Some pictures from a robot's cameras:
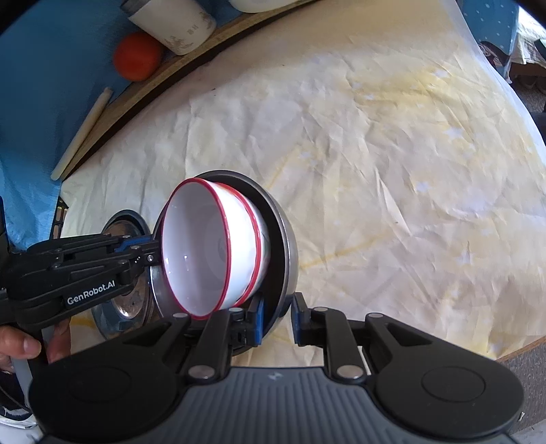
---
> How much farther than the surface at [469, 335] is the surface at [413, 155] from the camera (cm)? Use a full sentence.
The difference in camera distance, the surface at [413, 155] minus the surface at [469, 335], is 4.9 centimeters.
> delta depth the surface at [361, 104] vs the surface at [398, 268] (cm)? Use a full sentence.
The depth offset of the surface at [361, 104] relative to the surface at [398, 268] is 3.7 centimeters.
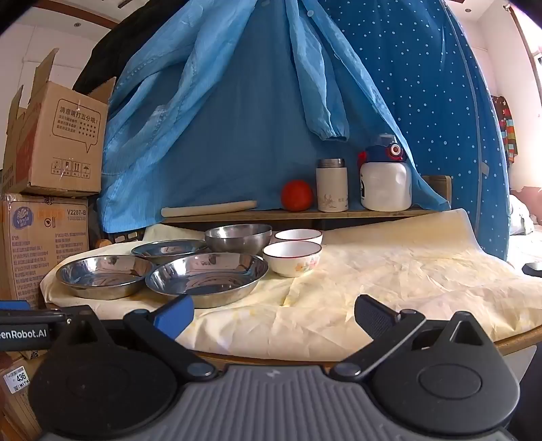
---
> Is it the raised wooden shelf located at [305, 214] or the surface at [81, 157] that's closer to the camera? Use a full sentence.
Looking at the raised wooden shelf located at [305, 214] and the surface at [81, 157], the camera sits closer to the surface at [81, 157].
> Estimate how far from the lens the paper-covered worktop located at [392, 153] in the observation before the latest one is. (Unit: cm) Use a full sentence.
Measured from the camera, the paper-covered worktop located at [392, 153] in the observation before the latest one is 17.2 centimeters away.
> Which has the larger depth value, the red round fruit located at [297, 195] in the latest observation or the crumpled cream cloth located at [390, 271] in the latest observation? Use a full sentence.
Seen from the camera, of the red round fruit located at [297, 195] in the latest observation and the crumpled cream cloth located at [390, 271] in the latest observation the further one is the red round fruit.
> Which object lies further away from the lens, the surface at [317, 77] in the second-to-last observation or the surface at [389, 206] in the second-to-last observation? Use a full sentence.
Comparing the surface at [389, 206] in the second-to-last observation and the surface at [317, 77] in the second-to-last observation, the more distant object is the surface at [317, 77] in the second-to-last observation.
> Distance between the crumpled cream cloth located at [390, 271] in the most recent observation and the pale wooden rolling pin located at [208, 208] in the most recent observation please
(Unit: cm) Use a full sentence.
The pale wooden rolling pin located at [208, 208] in the most recent observation lies at a distance from the crumpled cream cloth located at [390, 271] in the most recent observation of about 41.4 centimeters.
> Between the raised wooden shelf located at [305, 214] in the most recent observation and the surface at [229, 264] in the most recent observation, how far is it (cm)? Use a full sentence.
The Euclidean distance from the surface at [229, 264] in the most recent observation to the raised wooden shelf located at [305, 214] in the most recent observation measures 21.6 centimeters.
